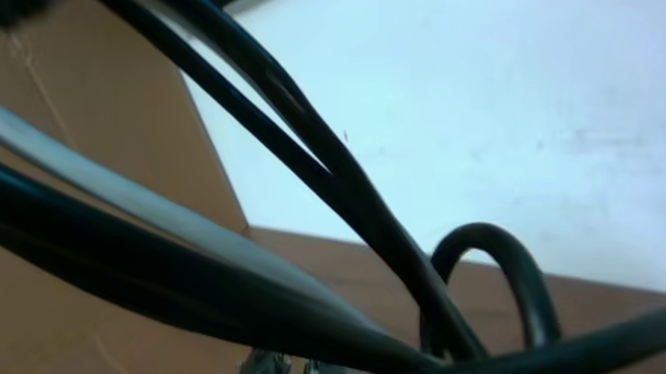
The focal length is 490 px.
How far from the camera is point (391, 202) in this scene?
634 mm

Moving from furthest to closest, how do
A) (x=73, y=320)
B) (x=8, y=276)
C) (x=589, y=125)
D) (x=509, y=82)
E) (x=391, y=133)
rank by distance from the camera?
(x=73, y=320), (x=8, y=276), (x=391, y=133), (x=509, y=82), (x=589, y=125)

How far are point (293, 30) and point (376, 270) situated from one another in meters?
0.32

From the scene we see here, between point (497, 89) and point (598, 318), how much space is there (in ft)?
0.72

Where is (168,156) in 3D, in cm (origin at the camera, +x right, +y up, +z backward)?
(-29.0, 5.4, -84.0)

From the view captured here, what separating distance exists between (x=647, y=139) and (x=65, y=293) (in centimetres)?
77.2

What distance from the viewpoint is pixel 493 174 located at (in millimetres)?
511

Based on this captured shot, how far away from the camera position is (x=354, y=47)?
0.56 meters

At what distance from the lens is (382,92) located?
0.56 meters

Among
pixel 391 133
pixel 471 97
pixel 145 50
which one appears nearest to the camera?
pixel 471 97

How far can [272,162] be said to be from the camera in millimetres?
789

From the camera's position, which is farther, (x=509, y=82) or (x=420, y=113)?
(x=420, y=113)

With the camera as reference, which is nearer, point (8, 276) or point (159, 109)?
point (8, 276)

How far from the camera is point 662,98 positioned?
1.249 feet

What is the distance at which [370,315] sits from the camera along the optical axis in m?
0.55

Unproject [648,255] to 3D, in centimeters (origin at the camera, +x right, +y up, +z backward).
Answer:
(26.7, -5.9, -44.0)

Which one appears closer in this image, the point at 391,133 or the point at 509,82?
the point at 509,82

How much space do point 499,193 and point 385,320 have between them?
17.7 centimetres

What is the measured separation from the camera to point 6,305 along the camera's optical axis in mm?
680

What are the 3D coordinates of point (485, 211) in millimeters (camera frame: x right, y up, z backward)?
(160, -27, -538)

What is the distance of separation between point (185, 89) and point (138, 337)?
1.408 feet

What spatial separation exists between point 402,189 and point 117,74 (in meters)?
0.51

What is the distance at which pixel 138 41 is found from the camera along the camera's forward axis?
0.80m
